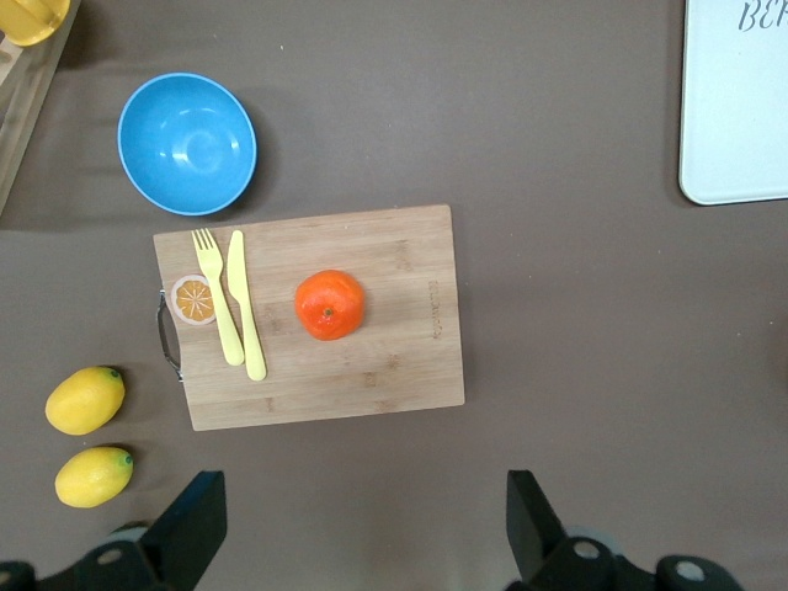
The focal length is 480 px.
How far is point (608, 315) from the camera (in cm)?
56.7
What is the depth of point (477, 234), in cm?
54.3
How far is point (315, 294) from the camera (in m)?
0.488
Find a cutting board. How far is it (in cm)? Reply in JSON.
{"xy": [400, 363], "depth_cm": 56.1}
